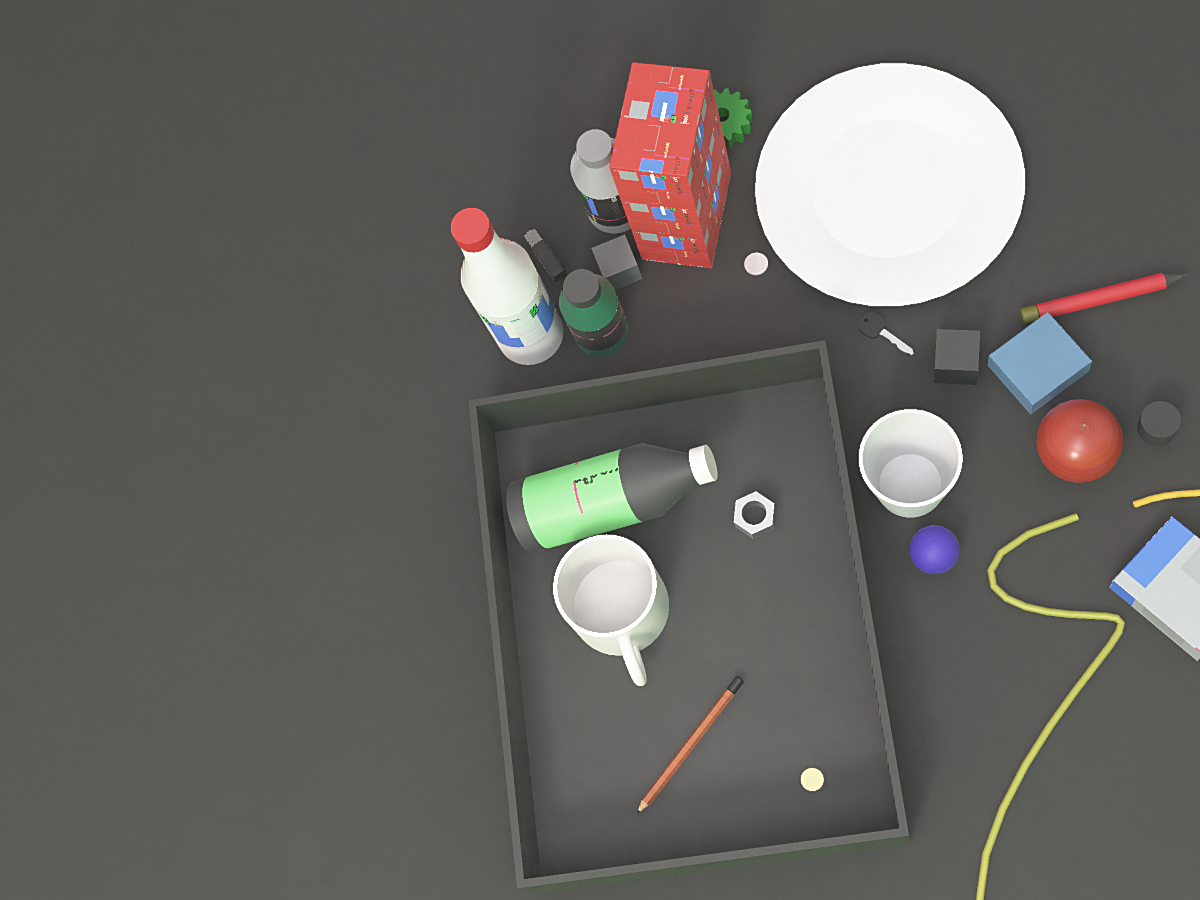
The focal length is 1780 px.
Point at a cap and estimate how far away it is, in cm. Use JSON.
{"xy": [1158, 423], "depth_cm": 143.9}
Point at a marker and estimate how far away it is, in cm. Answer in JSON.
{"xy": [1099, 296], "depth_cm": 148.9}
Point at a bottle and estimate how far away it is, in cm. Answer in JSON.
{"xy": [506, 291], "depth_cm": 142.8}
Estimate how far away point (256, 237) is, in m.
1.65
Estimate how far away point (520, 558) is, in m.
1.52
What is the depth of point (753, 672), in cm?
145.4
